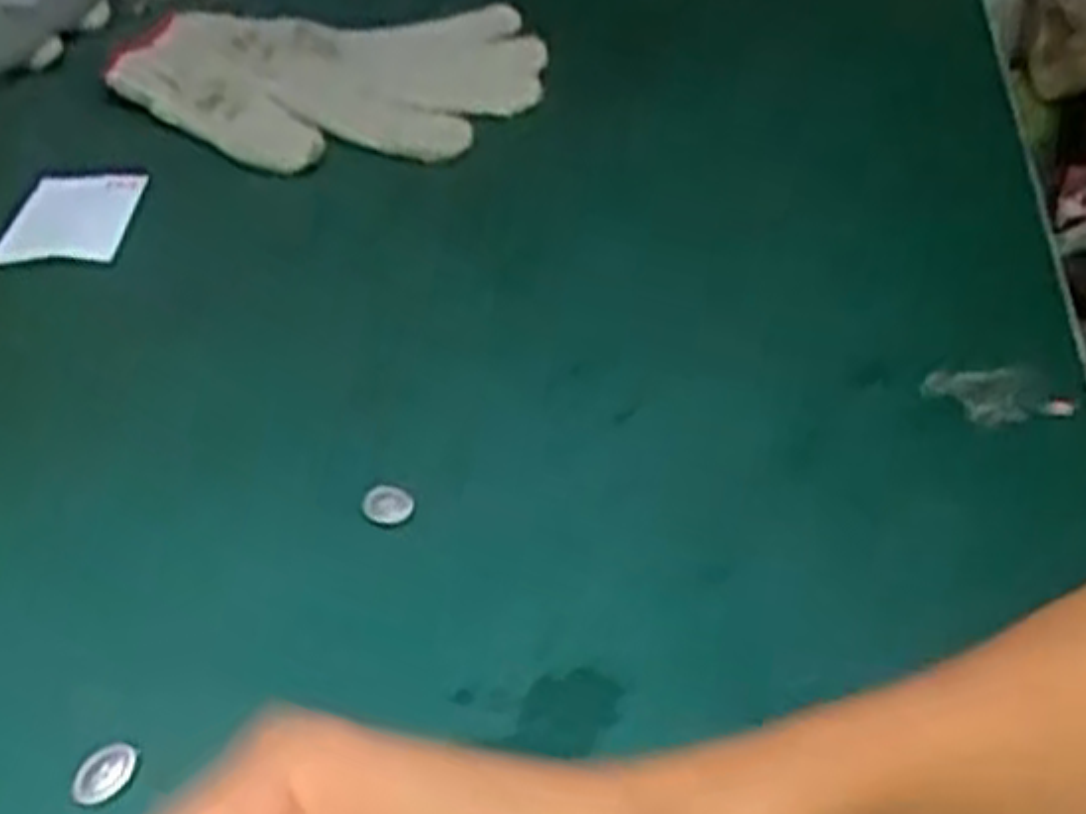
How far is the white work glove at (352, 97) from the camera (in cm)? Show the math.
Edge pixels: (106, 86), (543, 77)
True size ≈ 20.8 cm
Size in pixels = √((543 − 106)² + (86 − 77)²) = 437 px
Focal length ≈ 1470 px
Depth = focal length × true size / size in pixels = 1470 × 20.8 / 437 = 70.0 cm
